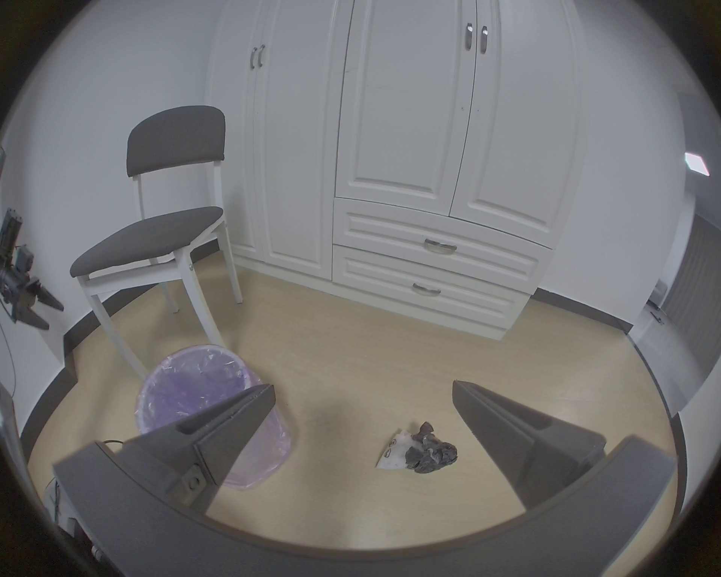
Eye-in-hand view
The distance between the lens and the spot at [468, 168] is 18.9 inches.
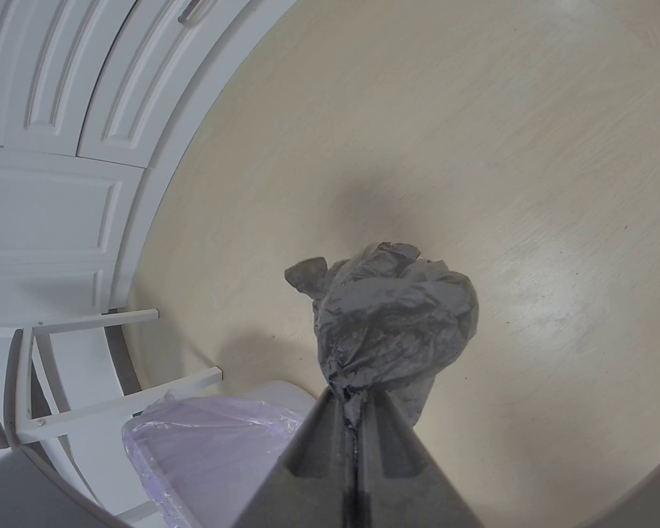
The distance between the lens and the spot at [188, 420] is 7.9 inches.
